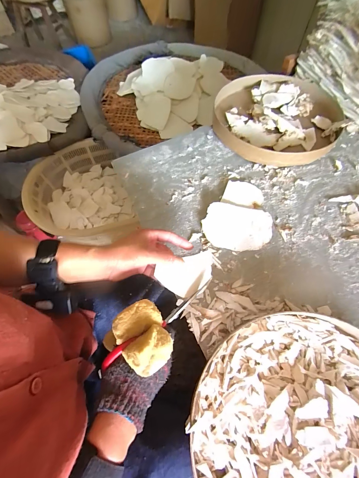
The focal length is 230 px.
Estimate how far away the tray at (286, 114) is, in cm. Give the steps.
Edges: (212, 123), (344, 123)
Physical size ~ 32.6 cm
Size in pixels = 344 - 212 = 132 px
Depth = focal length * physical size / size in pixels = 230 * 32.6 / 132 = 56.8 cm
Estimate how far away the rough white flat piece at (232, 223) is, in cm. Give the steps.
Edges: (201, 221), (272, 235)
Physical size ~ 14.0 cm
Size in pixels = sqrt((272 - 201)**2 + (235 - 221)**2) = 72 px
Depth = focal length * physical size / size in pixels = 230 * 14.0 / 72 = 44.7 cm
